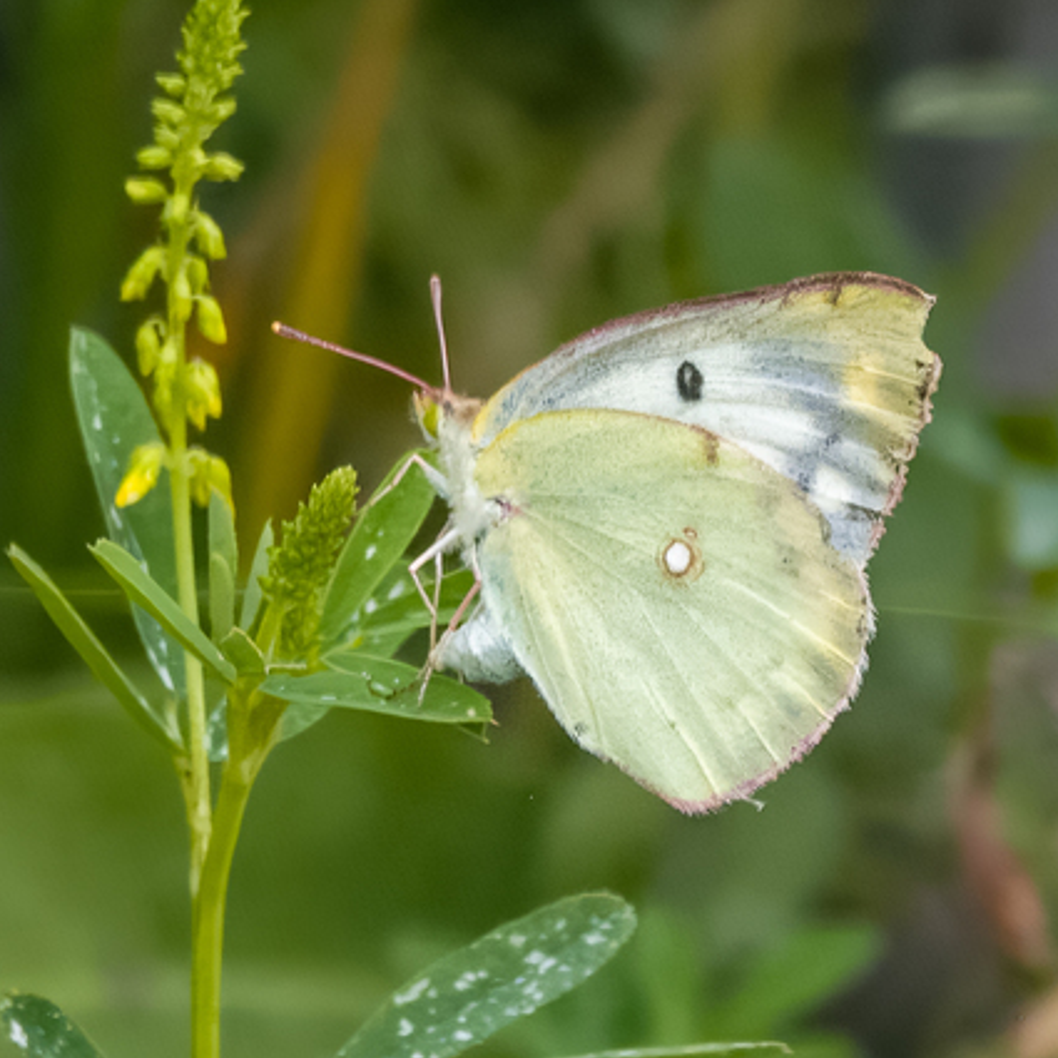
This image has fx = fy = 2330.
[INFO] depth reading for the spot at pixel (805,690): 13.1 centimeters.
[INFO] the pale yellow butterfly seen at (685,524) observed depth: 13.6 centimeters.
[INFO] the spot at pixel (805,690) → the pale yellow butterfly seen at (685,524) length: 1.2 centimeters.
